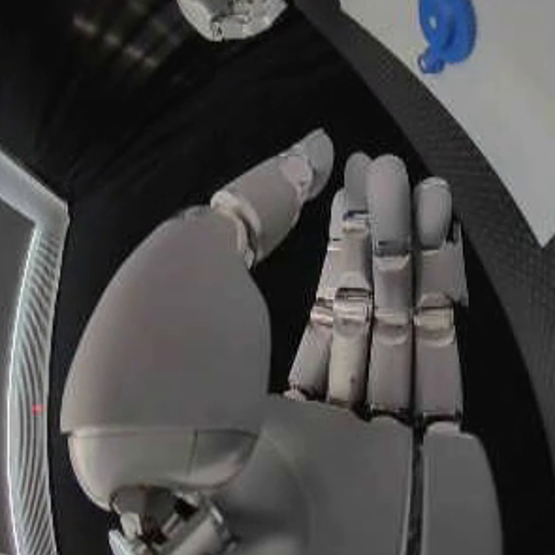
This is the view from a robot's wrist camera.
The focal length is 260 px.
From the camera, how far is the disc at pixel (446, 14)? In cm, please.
approximately 11.6cm

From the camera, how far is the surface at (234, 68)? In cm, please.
approximately 100.7cm

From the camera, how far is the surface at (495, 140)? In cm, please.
approximately 14.5cm

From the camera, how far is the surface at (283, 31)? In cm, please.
approximately 91.8cm

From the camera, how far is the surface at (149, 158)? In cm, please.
approximately 106.6cm

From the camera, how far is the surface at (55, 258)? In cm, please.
approximately 112.6cm

